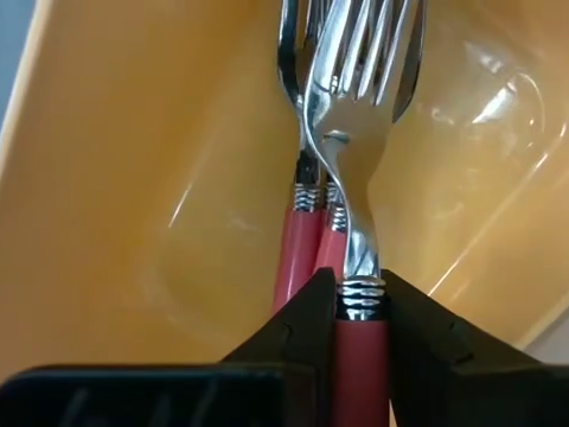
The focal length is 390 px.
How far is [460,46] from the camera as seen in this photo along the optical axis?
0.127 m

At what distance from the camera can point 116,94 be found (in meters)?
0.104

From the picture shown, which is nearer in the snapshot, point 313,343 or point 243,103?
point 313,343

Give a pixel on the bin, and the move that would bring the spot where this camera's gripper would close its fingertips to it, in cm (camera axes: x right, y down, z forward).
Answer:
[116,178], offset (-7.4, -3.1, 2.0)

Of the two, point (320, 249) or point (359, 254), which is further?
point (320, 249)

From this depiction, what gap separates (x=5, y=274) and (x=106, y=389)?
3.48 inches

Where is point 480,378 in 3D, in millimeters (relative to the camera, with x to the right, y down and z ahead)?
(25, 21, 47)

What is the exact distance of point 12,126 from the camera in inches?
3.21

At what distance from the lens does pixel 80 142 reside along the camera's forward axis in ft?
0.335

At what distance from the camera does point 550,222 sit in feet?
0.392

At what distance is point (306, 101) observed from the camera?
102mm

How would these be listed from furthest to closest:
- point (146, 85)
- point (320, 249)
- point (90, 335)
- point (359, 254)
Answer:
point (90, 335), point (320, 249), point (146, 85), point (359, 254)

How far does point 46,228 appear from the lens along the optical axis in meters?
0.110

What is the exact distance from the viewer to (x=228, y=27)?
0.127 meters

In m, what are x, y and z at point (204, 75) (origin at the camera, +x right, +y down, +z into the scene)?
(-0.027, -0.047, 0.133)

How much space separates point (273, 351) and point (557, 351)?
161mm

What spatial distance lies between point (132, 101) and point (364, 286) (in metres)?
0.082

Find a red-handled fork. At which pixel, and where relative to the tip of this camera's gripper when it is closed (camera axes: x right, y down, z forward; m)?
[352,178], offset (-0.003, -0.029, -0.011)

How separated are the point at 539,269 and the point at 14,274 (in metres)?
0.152
